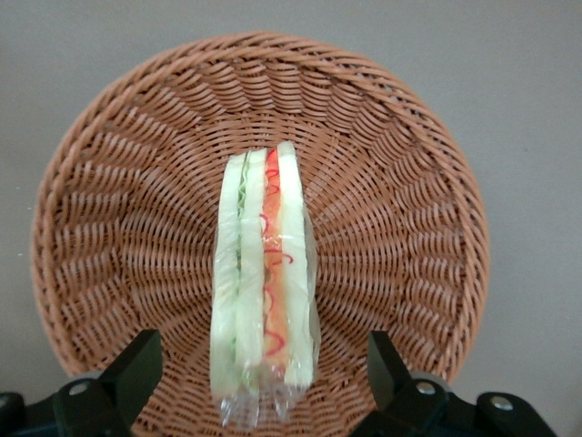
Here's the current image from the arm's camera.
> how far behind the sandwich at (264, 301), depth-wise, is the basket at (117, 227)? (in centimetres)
9.8
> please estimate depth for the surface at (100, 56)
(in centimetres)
26.1
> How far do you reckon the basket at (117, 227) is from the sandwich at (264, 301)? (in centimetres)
15.7
